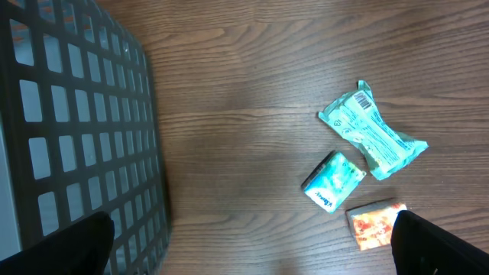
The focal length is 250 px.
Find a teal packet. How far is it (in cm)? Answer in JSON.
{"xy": [390, 148], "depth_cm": 32.0}
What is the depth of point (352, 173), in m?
0.336
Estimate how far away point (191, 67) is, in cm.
38.0
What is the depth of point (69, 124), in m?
0.178
